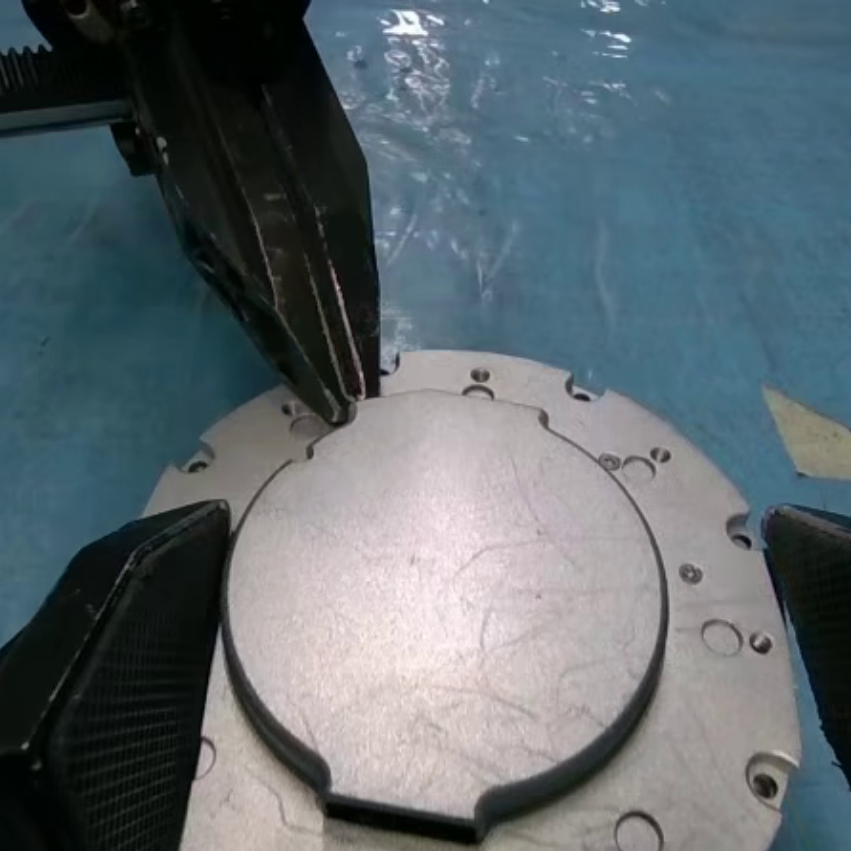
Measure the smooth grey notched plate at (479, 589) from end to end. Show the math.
Actual size: about 5.4 cm
Opposite edges: (270, 746), (617, 486)
Size in pixels = sqrt((617 - 270)^2 + (746 - 486)^2) = 434 px
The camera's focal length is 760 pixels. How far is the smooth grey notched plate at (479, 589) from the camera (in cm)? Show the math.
Distance = focal length * actual size / size in pixels = 760 * 5.4 / 434 = 9.5 cm
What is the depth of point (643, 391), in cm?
17.1
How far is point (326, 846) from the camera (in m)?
0.075
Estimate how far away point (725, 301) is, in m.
0.194
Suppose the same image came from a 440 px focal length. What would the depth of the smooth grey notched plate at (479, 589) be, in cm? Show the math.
Distance = focal length * actual size / size in pixels = 440 * 5.4 / 434 = 5.5 cm
